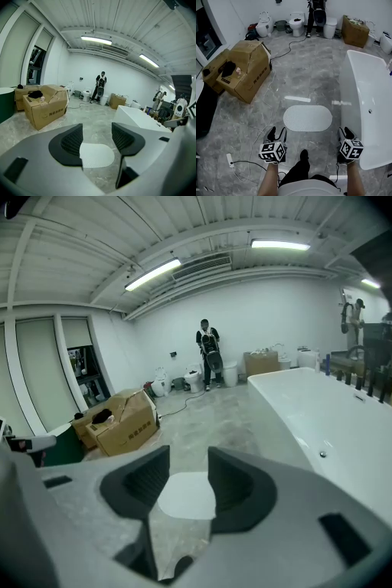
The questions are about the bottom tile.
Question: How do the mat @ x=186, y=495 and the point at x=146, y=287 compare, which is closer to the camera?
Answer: The mat @ x=186, y=495 is nearer the lens.

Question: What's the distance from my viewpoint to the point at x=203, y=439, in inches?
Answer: Its depth is about 48.5 inches.

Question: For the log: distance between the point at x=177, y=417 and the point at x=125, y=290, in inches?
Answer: Looks like 123.3 inches.

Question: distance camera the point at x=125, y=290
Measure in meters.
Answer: The camera is 1.918 meters from the point at x=125, y=290.

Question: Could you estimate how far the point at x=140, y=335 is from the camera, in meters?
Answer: Depth: 3.266 meters.

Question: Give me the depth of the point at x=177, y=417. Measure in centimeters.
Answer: 183.7 centimeters or so.

